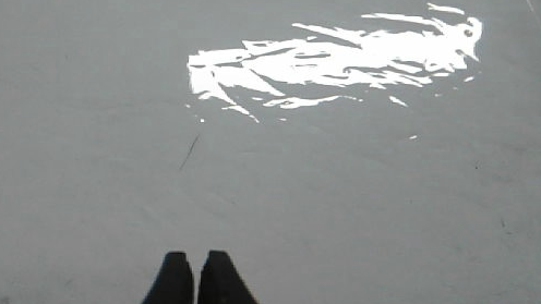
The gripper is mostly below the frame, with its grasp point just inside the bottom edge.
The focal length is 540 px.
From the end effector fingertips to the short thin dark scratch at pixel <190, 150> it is 10.5 cm.
